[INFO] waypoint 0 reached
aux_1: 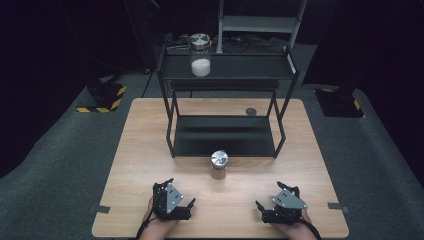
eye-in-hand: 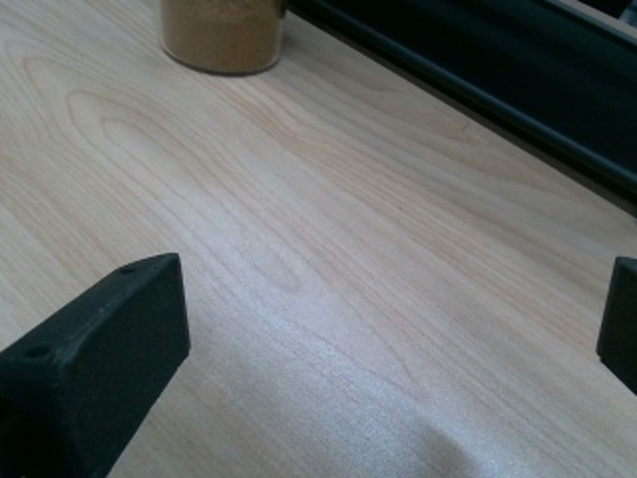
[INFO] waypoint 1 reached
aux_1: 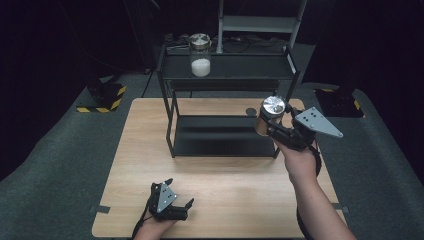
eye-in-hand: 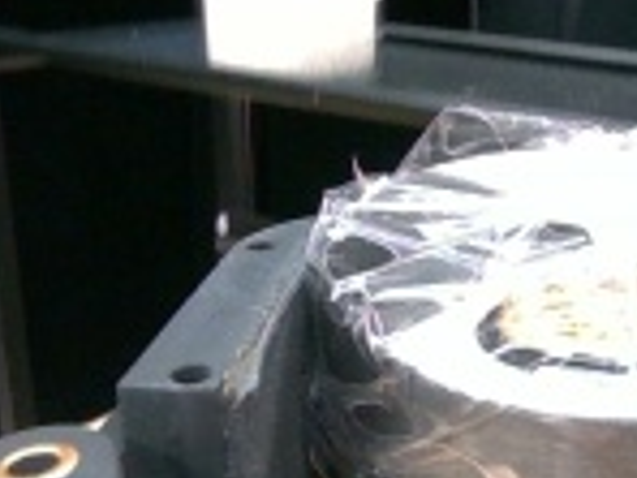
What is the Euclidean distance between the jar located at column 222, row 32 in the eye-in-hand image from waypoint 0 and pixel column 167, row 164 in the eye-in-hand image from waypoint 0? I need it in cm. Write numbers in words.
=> five centimetres
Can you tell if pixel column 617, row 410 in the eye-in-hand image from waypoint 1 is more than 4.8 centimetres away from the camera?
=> yes
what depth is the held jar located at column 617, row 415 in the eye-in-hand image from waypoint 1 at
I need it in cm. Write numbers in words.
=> six centimetres
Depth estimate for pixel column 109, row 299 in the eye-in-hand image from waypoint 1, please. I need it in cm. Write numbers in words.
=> one hundred fifty-seven centimetres
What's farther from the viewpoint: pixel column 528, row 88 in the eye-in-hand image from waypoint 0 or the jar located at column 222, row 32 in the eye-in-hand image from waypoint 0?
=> pixel column 528, row 88 in the eye-in-hand image from waypoint 0
